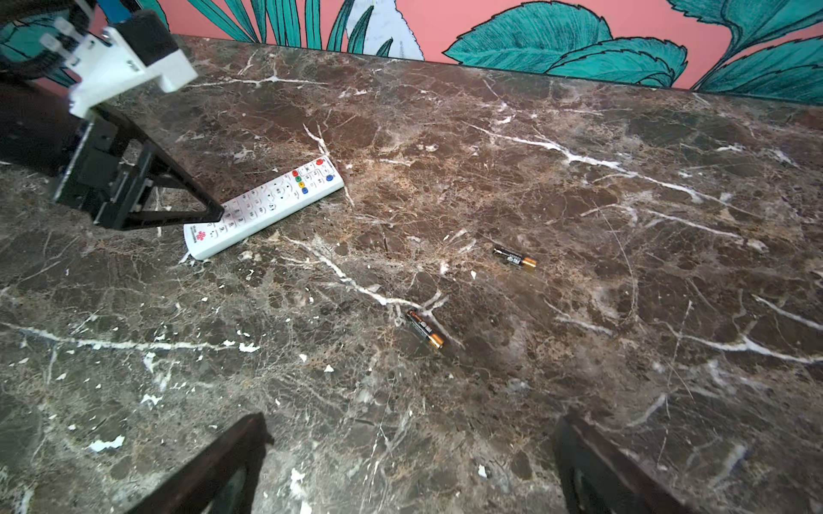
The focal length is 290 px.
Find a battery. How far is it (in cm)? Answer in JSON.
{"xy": [421, 327], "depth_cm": 26.7}
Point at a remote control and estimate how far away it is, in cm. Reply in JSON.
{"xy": [298, 188], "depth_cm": 34.5}
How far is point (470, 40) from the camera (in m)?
0.454
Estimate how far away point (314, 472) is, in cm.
23.2
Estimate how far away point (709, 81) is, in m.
0.399
